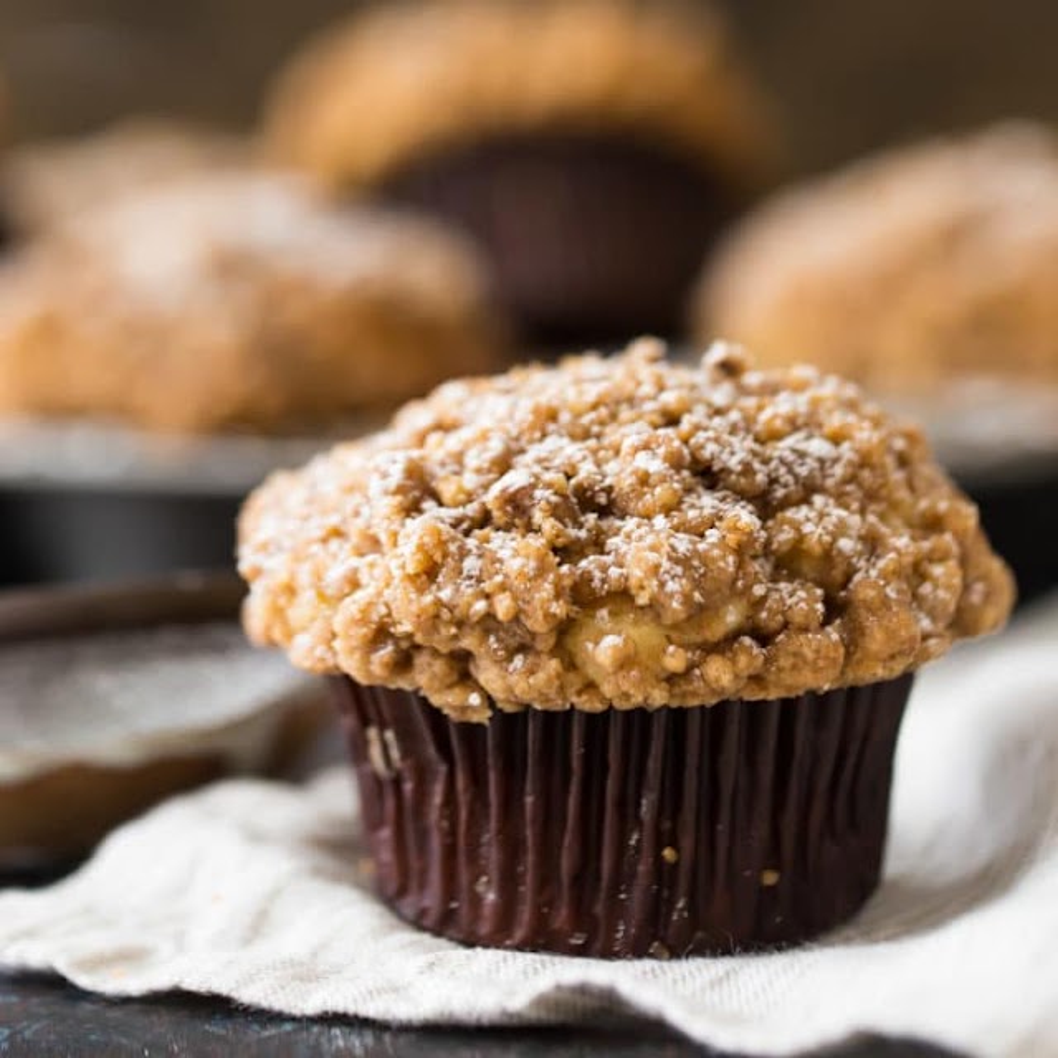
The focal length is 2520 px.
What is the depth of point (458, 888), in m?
0.287
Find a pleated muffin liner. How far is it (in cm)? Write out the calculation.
Location: (627, 820)
Edge pixels: (364, 820), (885, 815)
Span in the image = √((885 − 364)² + (820 − 815)²) = 521 px
Real span ≈ 5.8 cm
Depth = focal length × real span ÷ span in the image = 2520 × 5.8 ÷ 521 = 28.1 cm
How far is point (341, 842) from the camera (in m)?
0.317
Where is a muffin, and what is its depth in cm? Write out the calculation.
Location: (624, 645)
Edge pixels: (253, 638), (1007, 612)
Span in the image = √((1007 − 253)² + (638 − 612)²) = 754 px
Real span ≈ 8.3 cm
Depth = focal length × real span ÷ span in the image = 2520 × 8.3 ÷ 754 = 27.7 cm
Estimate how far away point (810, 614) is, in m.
0.267
